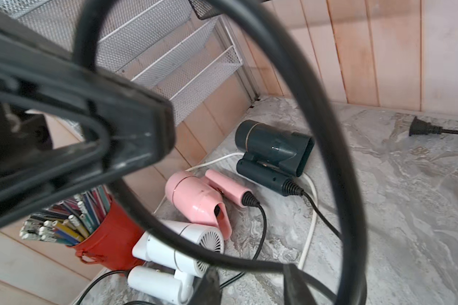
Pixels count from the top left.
Does the left side of the frame lie nearer to the red bucket at <105, 249> than the right side does?
Yes
Sliding the red bucket at <105, 249> straight sideways out of the frame, which way is the shorter trip, left or right?
Left
